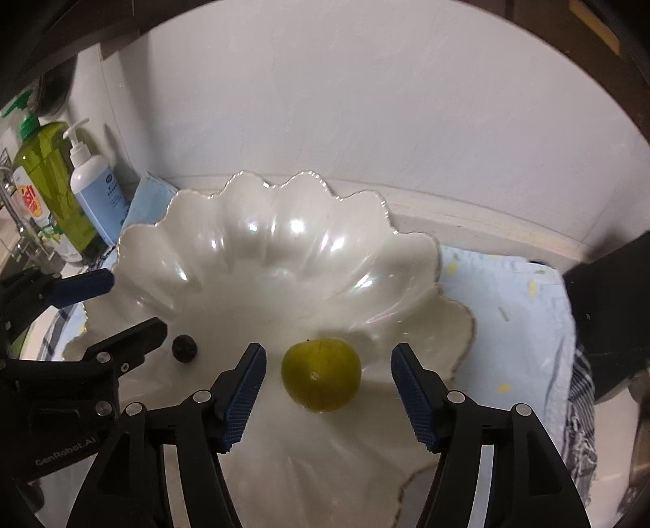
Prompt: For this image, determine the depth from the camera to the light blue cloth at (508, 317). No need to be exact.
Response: Approx. 19 centimeters

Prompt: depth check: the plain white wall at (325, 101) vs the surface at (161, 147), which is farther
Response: The surface at (161, 147)

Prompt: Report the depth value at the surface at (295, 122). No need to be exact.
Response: Approx. 18 centimeters

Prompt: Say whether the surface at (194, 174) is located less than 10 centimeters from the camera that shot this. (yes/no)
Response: No

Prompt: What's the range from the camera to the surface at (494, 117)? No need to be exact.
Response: Approx. 14 centimeters

